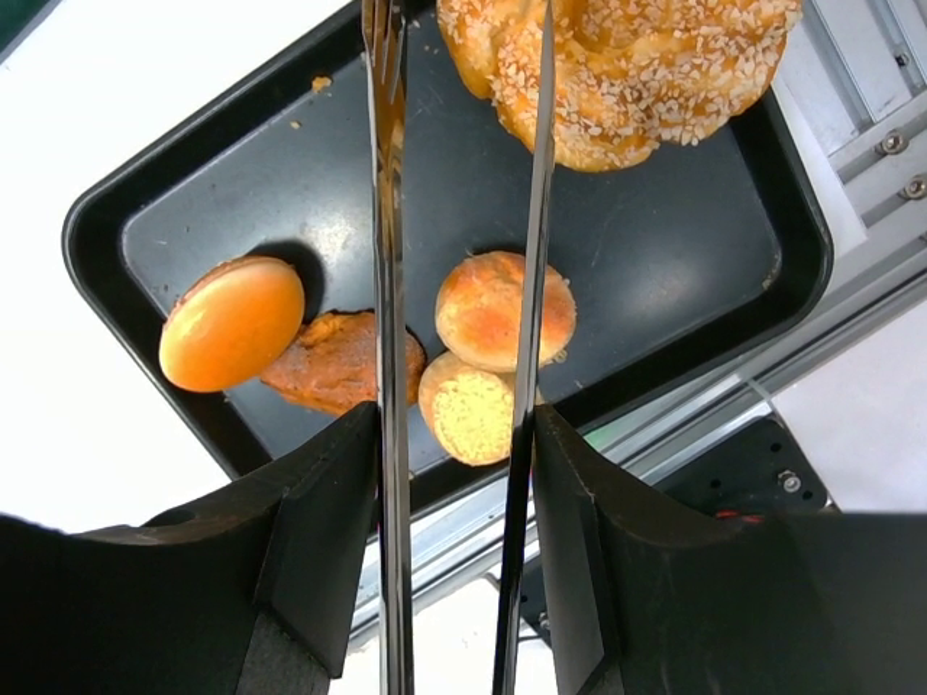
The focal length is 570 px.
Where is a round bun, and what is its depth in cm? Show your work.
Pixel: (236, 319)
Opposite edges: (174, 382), (290, 266)
Apparent size = √((290 - 174)² + (382 - 266)²) = 164 px
Physical size ≈ 8.4 cm
Depth = focal length · physical size / apparent size = 570 · 8.4 / 164 = 29.2 cm
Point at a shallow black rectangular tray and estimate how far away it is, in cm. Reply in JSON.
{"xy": [693, 254], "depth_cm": 30.2}
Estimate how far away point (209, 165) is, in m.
0.291
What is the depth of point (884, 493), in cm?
34.4
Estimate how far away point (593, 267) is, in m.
0.305
